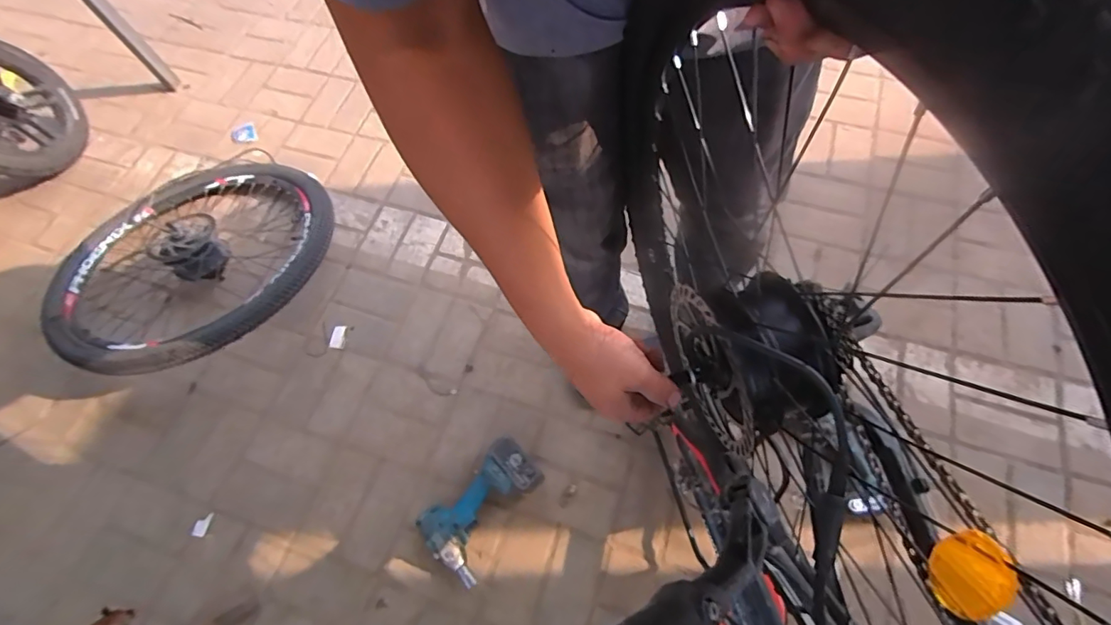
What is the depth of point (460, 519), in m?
0.910
